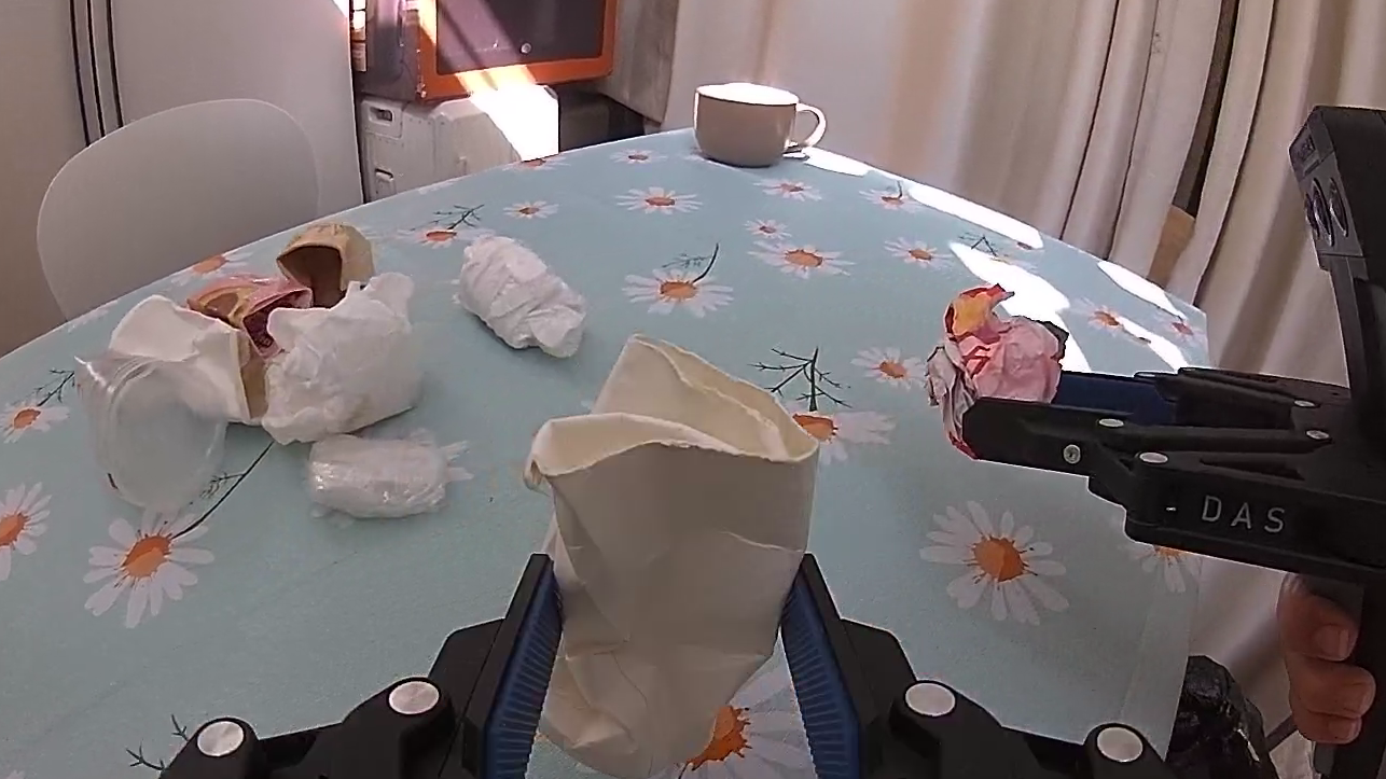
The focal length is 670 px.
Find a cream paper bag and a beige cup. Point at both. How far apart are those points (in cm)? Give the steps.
Cream paper bag: pixel (683, 477), depth: about 10.3 cm
Beige cup: pixel (744, 122), depth: about 57.6 cm
Gap across the image: about 28.6 cm
Depth gap = 57.6 - 10.3 = 47.3 cm
Straight-line distance = sqrt(gap across the image^2 + depth gap^2) = sqrt(28.6^2 + 47.3^2) = 55.3 cm
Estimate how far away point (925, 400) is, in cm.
30.9
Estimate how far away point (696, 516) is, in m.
0.11
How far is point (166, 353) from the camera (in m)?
0.23
